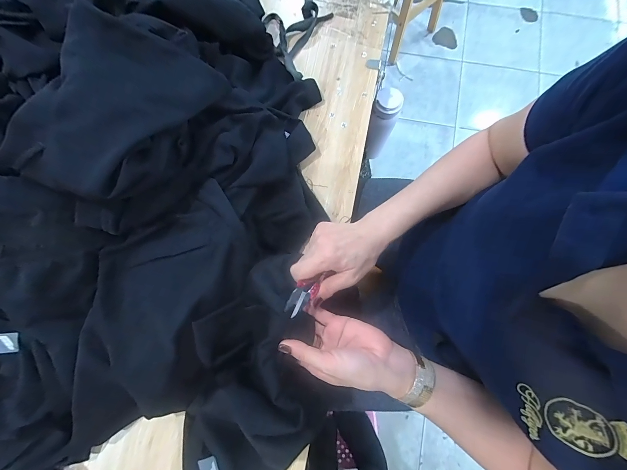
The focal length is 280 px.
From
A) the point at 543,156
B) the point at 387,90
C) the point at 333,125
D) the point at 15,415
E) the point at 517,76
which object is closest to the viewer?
the point at 543,156

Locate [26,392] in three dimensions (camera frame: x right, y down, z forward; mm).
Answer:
(-347, 191, 335)

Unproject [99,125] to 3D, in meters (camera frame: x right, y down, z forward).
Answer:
(-0.239, -0.122, 0.310)

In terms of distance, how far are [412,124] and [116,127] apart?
133.6cm

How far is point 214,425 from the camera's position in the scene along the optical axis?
0.403m

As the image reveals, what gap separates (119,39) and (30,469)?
1.949 ft

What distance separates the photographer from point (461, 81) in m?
1.398

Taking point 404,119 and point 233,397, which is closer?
point 233,397

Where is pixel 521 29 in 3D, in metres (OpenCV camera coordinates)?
(1.068, -1.054, 1.420)

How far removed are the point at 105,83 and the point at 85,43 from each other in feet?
0.191

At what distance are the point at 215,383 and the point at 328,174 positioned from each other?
390mm

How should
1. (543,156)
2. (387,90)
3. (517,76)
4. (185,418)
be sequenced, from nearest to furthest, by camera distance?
1. (543,156)
2. (185,418)
3. (387,90)
4. (517,76)

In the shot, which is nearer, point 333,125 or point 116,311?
point 116,311

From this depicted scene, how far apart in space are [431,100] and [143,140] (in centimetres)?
142.5

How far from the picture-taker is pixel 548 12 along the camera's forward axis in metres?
1.421

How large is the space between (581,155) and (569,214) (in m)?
0.053

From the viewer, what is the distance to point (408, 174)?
133.9 centimetres

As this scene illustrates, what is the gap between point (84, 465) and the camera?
0.422 metres

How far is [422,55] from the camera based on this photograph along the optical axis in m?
1.443

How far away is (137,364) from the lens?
1.178ft

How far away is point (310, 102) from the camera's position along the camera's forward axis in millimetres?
524

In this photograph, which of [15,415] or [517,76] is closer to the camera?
[15,415]

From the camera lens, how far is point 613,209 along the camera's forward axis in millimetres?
154
